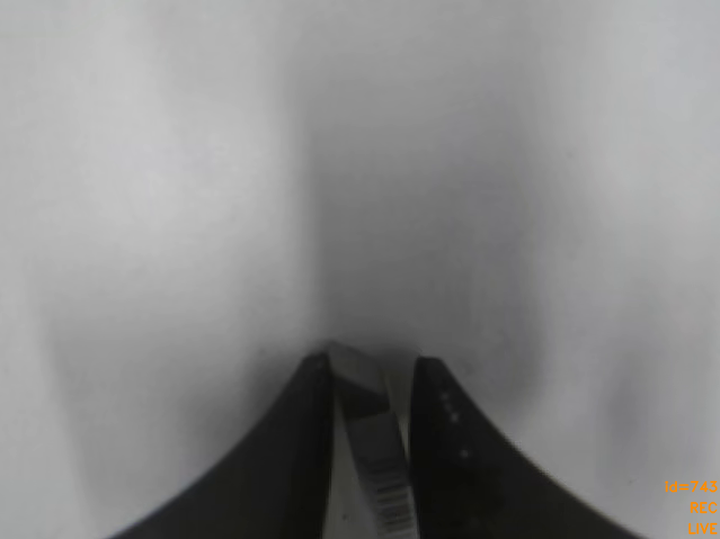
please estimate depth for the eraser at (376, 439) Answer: 11.6 centimeters
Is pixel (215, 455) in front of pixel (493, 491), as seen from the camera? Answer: no
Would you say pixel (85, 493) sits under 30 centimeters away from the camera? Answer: yes
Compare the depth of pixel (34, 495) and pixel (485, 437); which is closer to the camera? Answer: pixel (485, 437)
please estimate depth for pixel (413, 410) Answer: 11.2 centimeters
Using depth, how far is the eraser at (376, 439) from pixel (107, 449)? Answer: 6.1 centimeters
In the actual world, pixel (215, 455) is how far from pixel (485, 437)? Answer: 7.0 centimeters
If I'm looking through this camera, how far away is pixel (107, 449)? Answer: 12.7 centimeters
